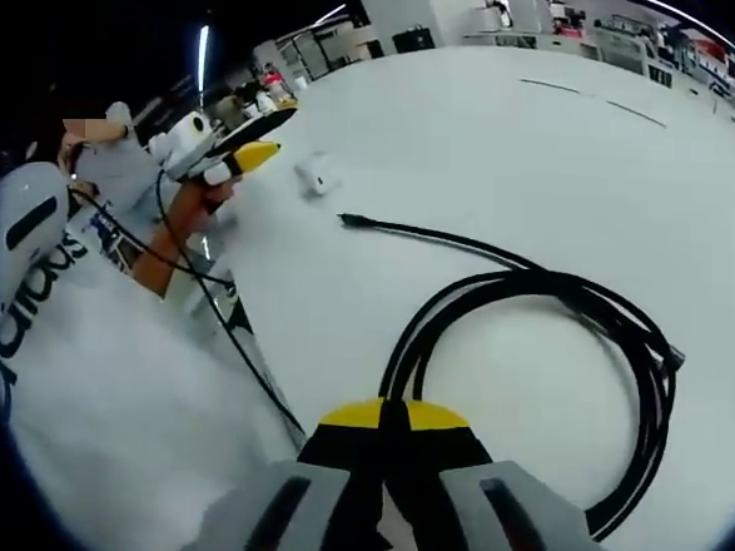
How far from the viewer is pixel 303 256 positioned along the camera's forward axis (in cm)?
22.7

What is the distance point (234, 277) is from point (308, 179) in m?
0.13

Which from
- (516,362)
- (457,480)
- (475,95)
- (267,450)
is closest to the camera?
(457,480)

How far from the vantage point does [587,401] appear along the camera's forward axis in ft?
0.27

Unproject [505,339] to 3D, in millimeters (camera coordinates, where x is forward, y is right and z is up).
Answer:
(121, 71, -33)

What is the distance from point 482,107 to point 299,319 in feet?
1.19

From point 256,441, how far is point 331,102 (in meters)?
0.80

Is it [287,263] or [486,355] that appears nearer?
[486,355]

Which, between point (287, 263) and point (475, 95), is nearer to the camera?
point (287, 263)

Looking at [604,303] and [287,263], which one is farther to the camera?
[287,263]

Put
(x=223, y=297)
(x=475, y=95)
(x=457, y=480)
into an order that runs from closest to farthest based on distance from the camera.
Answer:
(x=457, y=480)
(x=475, y=95)
(x=223, y=297)

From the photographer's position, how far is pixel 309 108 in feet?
2.35

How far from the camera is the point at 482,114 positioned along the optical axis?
280mm

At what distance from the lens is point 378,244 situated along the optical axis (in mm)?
198

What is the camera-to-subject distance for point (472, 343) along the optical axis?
0.13 m

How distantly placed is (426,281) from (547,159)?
0.17 meters

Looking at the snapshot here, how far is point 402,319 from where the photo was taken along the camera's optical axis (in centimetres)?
15.3

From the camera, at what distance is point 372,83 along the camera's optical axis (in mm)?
643

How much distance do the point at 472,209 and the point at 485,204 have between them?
11 mm

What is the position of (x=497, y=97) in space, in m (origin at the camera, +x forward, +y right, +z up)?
(0.309, 0.196, 0.287)

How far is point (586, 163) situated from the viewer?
16.6 cm

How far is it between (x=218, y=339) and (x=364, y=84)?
797 millimetres

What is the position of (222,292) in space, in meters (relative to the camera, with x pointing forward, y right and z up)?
(0.434, -0.269, -0.028)
